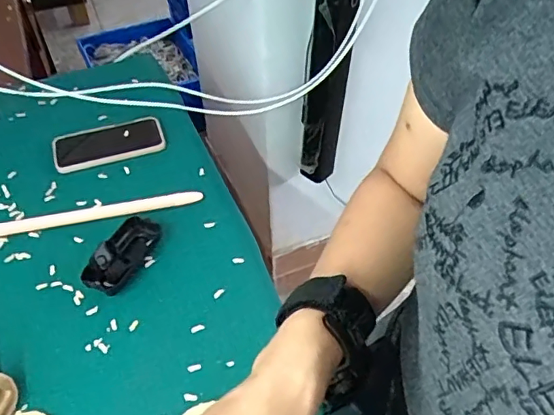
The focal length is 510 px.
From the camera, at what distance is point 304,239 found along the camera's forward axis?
1292 millimetres

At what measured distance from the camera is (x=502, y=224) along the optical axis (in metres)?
0.20

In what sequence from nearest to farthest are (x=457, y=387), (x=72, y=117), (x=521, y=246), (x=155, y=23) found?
(x=521, y=246), (x=457, y=387), (x=72, y=117), (x=155, y=23)

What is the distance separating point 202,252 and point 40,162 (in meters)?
0.30

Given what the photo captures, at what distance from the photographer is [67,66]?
211.8cm

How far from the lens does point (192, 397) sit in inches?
20.59

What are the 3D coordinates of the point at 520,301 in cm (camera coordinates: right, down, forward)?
(9.4, 3.6, 19.8)

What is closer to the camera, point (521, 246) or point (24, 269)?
point (521, 246)

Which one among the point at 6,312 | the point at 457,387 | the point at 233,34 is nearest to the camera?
the point at 457,387

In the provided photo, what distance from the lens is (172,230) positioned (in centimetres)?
65.9

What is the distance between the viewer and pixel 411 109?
1.041ft

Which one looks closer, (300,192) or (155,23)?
(300,192)

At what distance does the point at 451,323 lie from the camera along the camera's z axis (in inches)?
8.99

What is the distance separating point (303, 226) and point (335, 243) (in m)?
0.93

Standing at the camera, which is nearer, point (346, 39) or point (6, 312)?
point (6, 312)

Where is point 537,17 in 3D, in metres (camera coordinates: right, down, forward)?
(0.103, -0.075, 0.202)

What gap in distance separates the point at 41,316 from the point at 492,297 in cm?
53.7

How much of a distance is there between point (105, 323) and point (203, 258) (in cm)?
13.7

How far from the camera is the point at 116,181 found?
29.00 inches

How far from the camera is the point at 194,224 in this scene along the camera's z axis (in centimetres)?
67.0

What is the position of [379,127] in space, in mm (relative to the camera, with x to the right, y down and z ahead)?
(205, -159, 1016)

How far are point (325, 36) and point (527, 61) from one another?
0.72 m

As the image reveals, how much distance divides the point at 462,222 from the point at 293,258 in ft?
3.65
